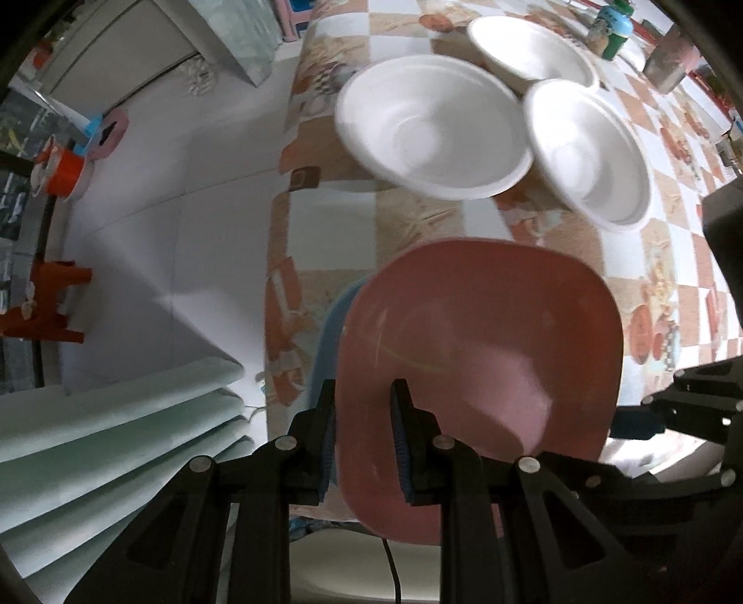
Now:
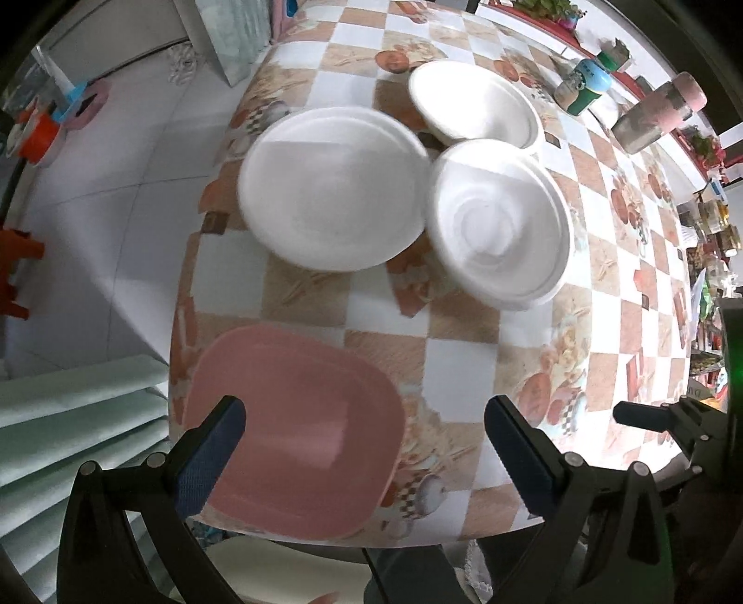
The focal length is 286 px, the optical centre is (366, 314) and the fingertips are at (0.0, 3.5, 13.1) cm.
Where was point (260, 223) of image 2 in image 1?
[373, 156]
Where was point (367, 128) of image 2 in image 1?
[449, 74]
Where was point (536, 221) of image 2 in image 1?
[613, 156]
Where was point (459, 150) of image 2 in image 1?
[538, 89]
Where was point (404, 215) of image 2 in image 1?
[506, 150]
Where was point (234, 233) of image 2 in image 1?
[331, 185]
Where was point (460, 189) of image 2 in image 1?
[546, 127]
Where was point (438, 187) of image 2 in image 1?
[532, 122]
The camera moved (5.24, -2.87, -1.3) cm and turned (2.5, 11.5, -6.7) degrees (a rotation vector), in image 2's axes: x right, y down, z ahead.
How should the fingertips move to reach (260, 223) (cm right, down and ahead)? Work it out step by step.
In image 1: (373, 156)
Lens distortion: too large to triangulate
Depth by eye ≈ 17.8 cm
Right of the camera ≈ -7.2 cm
Down from the camera ≈ -6.2 cm
From the fingertips = (right, down, depth) - fingertips = (-7.2, -6.2, 17.8) - (0.0, 3.5, 13.1) = (-7.2, -9.7, 4.7) cm
Between the fingers? no
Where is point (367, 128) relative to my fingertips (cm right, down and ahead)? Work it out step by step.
In image 1: (449, 74)
Lens distortion: too large to triangulate
Depth by eye ≈ 20.0 cm
Right of the camera ≈ 0.1 cm
Down from the camera ≈ -15.3 cm
From the fingertips = (right, down, depth) - fingertips = (0.1, -15.3, 20.0) - (0.0, 3.5, 13.1) = (0.1, -18.8, 6.9) cm
Between the fingers? no
